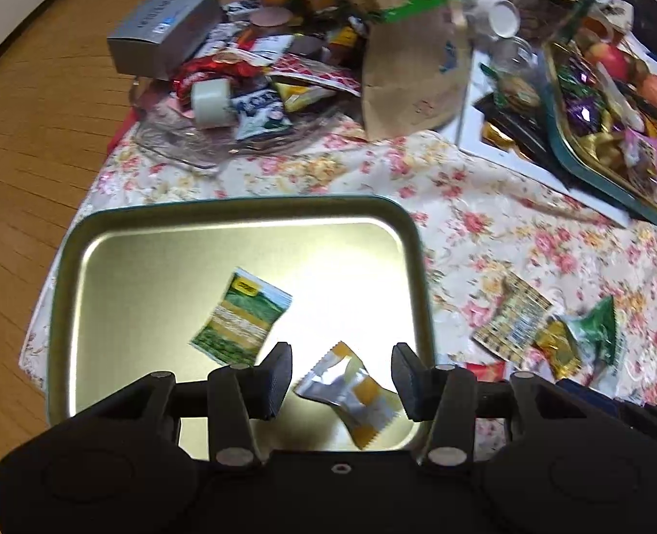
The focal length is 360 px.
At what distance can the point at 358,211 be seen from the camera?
30.1cm

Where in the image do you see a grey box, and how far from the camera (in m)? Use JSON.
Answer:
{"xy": [165, 31], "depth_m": 0.277}

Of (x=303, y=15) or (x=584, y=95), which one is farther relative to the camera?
(x=303, y=15)

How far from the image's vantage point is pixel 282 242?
298mm

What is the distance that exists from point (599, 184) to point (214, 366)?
0.406 m

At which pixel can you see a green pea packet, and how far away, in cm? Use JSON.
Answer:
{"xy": [241, 316], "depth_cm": 26.7}

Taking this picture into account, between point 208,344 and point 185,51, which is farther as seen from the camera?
point 185,51

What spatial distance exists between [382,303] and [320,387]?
0.274 feet

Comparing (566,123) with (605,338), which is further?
(566,123)

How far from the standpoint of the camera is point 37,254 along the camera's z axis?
0.608m

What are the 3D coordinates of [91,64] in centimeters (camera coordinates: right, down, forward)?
(-73.8, -61.9, 80.4)

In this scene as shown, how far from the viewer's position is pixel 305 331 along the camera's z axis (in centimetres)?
27.6

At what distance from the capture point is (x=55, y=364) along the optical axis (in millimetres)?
228

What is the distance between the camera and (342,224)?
30.5 cm

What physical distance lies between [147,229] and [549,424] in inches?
12.67

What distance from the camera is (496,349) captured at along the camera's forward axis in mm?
269

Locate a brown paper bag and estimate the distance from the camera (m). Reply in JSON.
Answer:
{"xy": [412, 77], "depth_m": 0.290}

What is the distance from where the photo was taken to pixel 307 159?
0.981 feet

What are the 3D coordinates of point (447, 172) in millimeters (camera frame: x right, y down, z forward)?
(105, -85, 302)

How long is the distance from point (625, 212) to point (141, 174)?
1.723ft

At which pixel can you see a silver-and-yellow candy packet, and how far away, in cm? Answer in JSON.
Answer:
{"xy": [349, 394], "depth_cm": 24.9}
